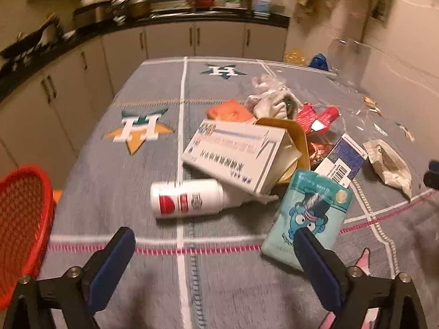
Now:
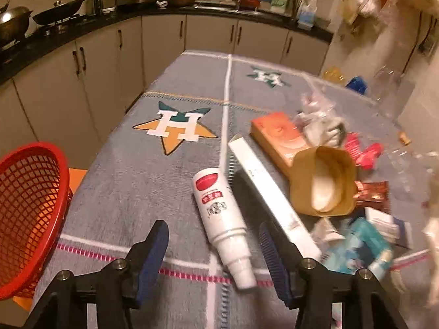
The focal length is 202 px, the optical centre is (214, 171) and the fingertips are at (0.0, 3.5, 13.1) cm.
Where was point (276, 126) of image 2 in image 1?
[229, 112]
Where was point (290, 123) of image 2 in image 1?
[242, 106]
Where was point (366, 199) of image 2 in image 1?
[321, 158]
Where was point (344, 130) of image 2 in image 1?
[293, 101]
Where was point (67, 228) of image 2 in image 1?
[55, 230]
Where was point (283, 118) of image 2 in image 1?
[236, 104]
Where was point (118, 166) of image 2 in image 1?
[91, 171]
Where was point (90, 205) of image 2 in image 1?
[71, 208]
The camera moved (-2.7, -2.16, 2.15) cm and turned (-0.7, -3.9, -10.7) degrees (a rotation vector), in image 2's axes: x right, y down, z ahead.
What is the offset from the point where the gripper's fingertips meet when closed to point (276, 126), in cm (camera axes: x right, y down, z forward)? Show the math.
Same point in image 1: (229, 112)
Lens distortion: too large to triangulate
Estimated depth ≈ 22.9 cm
Right of the camera ≈ 7.4 cm
Down from the camera ≈ -5.3 cm
Offset = (right, down, depth) - fingertips = (7.4, -5.3, 22.9) - (0.0, 3.5, 13.1) = (7.4, -8.8, 9.8) cm
Would the fingertips close on that exact spot? no
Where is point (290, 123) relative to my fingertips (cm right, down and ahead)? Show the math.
Same point in image 1: (242, 106)
Lens distortion: too large to triangulate
Estimated depth ≈ 23.4 cm
Right of the camera ≈ 9.5 cm
Down from the camera ≈ -6.1 cm
Offset = (right, down, depth) - fingertips = (9.5, -6.1, 23.4) - (0.0, 3.5, 13.1) = (9.5, -9.6, 10.3) cm
Would the fingertips close on that exact spot? no
